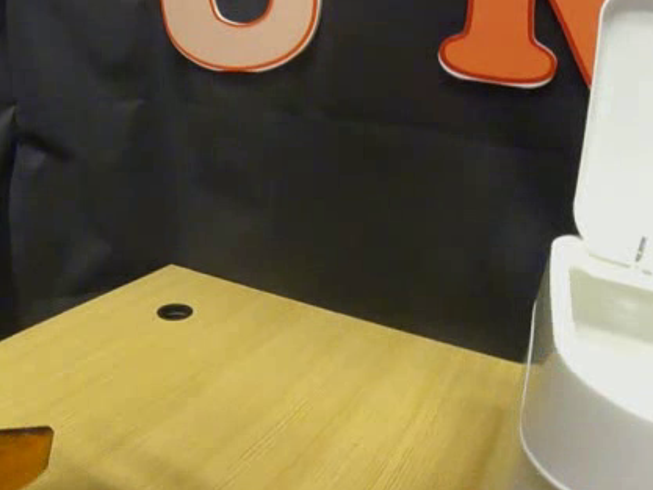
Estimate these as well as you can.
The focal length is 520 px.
- point x=541, y=63 depth value: 44.2 cm
- sensor-to-point x=307, y=19 distance: 53.8 cm
- estimated depth of point x=140, y=46: 66.9 cm
- foreground pick, point x=149, y=428 vs point x=259, y=274: point x=149, y=428
- point x=461, y=71 depth value: 48.8 cm
- point x=567, y=234 observed depth: 51.4 cm
